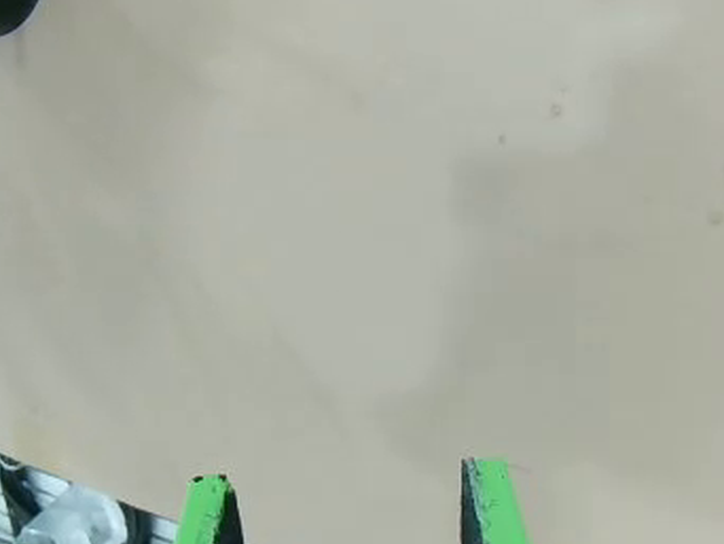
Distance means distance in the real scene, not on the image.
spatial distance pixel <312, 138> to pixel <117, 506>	49 centimeters.
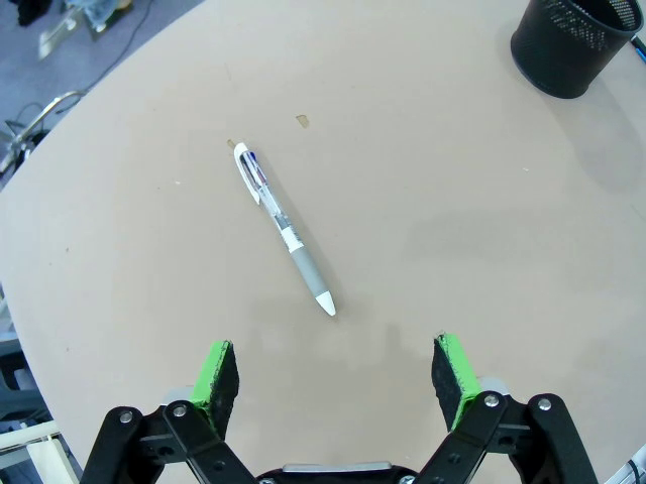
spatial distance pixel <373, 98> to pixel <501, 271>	16 centimeters.
